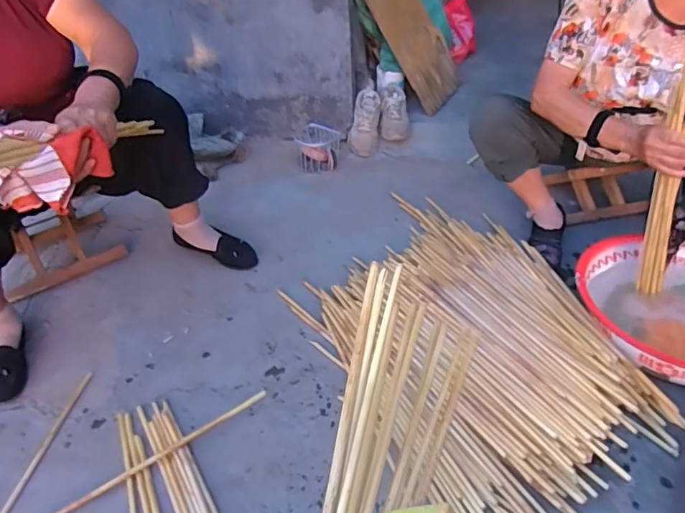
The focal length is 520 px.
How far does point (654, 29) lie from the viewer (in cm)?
97.0

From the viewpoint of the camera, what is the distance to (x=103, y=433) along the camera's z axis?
3.081ft

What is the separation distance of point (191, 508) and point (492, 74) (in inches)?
68.53

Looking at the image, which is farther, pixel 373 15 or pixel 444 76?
pixel 444 76

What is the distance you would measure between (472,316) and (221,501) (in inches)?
21.42

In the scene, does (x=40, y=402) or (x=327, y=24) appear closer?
(x=40, y=402)

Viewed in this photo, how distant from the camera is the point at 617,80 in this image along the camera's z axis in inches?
40.39

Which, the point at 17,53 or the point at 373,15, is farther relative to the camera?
the point at 373,15

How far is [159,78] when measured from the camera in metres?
1.613

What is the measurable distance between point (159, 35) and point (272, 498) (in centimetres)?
133.3

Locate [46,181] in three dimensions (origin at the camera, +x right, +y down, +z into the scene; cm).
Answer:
(-39.1, -10.0, 69.1)

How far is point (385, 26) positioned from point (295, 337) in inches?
41.32

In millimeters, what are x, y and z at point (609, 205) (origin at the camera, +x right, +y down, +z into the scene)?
(696, -134, 1349)

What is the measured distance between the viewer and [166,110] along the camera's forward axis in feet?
3.320

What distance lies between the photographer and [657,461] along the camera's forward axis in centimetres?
85.1

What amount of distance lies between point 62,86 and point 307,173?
2.464 ft

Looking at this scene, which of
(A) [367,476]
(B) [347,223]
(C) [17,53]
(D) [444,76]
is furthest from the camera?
(D) [444,76]

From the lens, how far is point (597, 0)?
94.6 cm

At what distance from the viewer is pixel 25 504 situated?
0.842 m

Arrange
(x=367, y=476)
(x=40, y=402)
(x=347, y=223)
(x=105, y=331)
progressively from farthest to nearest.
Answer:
(x=347, y=223)
(x=105, y=331)
(x=40, y=402)
(x=367, y=476)

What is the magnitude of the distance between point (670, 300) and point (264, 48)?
1.243m

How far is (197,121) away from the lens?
164.6 cm

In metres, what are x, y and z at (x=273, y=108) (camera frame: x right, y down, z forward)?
(-0.225, -0.481, 1.676)
